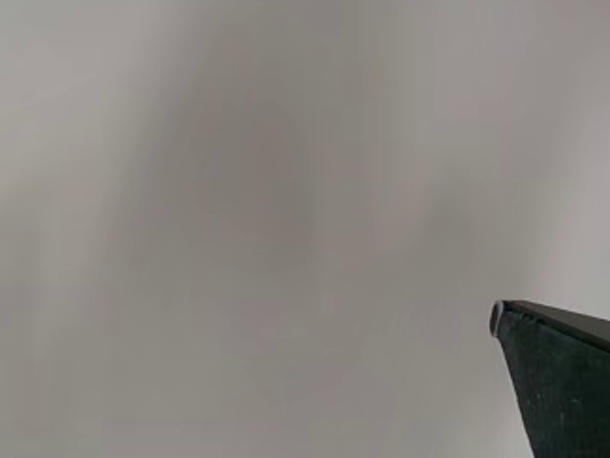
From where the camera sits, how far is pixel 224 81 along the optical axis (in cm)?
16.1

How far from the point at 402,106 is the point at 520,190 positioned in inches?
1.18

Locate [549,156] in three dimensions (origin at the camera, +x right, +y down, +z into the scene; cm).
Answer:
(5.0, -1.5, 16.2)

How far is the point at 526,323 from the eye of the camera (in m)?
0.100

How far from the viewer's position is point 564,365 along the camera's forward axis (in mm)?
91

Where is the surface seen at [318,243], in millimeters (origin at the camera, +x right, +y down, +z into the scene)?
(2, 3, 145)

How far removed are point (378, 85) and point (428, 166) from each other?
2.2 centimetres

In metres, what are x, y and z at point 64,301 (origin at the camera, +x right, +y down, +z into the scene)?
(-0.044, 0.013, 0.133)

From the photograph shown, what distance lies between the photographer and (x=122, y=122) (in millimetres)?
154

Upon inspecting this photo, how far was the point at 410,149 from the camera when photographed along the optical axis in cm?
15.9

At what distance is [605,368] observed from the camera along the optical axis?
82 mm

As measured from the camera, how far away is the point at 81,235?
14.2 centimetres

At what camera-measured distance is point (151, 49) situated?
0.528 feet

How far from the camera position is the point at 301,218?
0.148 metres
